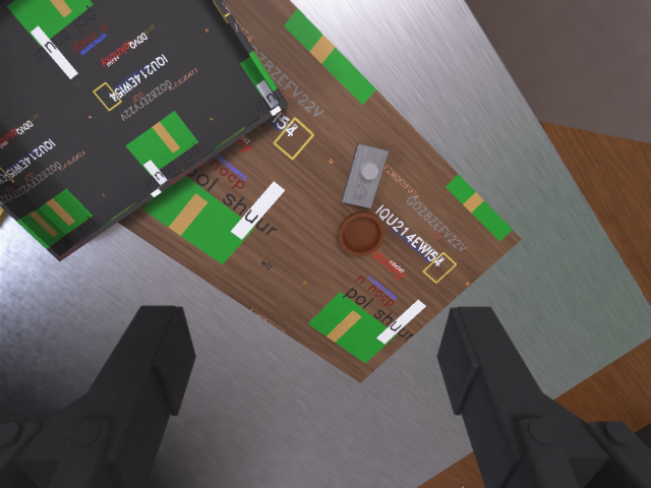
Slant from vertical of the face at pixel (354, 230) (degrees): 90
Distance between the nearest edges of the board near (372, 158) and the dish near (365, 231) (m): 0.005
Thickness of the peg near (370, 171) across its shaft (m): 0.018
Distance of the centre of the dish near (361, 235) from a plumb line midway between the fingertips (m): 0.134
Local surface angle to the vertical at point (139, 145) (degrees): 90
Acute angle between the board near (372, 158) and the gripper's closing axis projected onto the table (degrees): 76
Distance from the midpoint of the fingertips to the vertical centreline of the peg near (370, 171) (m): 0.088
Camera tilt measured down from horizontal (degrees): 66
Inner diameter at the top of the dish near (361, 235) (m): 0.046
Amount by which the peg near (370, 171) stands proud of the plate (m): 0.013
